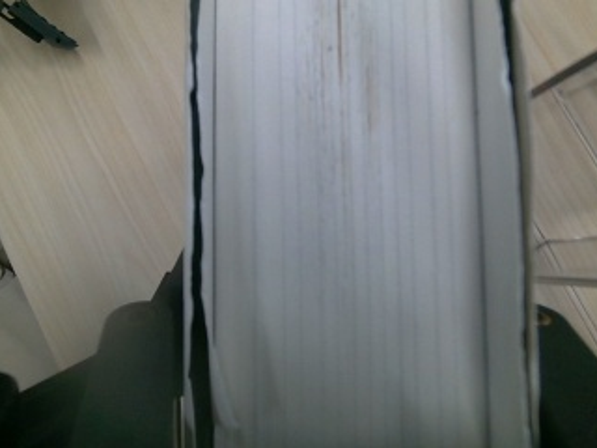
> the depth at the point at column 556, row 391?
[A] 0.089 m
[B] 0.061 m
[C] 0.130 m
[B] 0.061 m
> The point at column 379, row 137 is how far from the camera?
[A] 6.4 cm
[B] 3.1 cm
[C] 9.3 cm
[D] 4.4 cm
[A] 6.4 cm
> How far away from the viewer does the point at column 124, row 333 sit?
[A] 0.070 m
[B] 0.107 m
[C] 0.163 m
[A] 0.070 m
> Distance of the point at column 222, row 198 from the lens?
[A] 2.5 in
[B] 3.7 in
[A] 2.5 in
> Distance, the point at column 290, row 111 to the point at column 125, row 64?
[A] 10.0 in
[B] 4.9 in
[A] 10.0 in
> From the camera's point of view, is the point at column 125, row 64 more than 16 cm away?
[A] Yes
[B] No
[A] Yes
